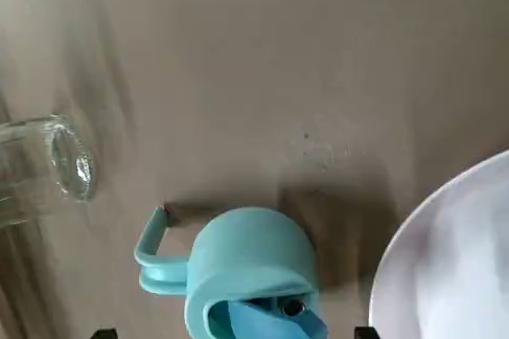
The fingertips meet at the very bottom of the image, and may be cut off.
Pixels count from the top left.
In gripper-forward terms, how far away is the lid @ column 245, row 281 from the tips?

0.4 in.

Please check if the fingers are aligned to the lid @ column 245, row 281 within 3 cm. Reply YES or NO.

YES.

